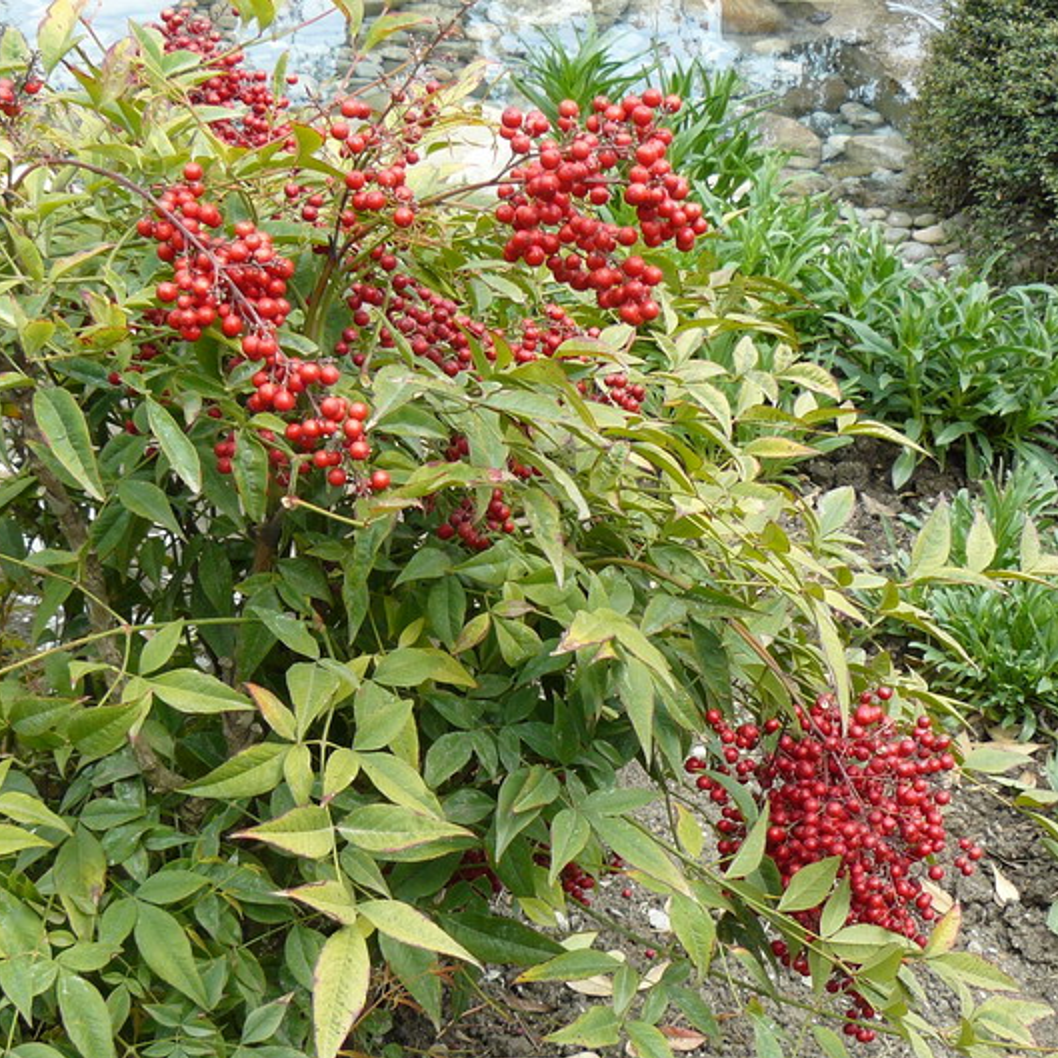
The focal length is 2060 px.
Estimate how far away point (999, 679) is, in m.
1.306
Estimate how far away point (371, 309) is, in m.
0.899
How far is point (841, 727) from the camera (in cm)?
91.2
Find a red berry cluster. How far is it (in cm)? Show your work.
Position in the image: (845, 815)
Opposite edges: (717, 711), (925, 943)
Span in the image = √((925 − 717)² + (943 − 711)²) = 312 px
Actual span ≈ 13.7 cm
Depth = focal length × actual span ÷ span in the image = 2060 × 13.7 ÷ 312 = 90.5 cm
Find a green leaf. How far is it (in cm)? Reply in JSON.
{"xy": [339, 993], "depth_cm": 79.4}
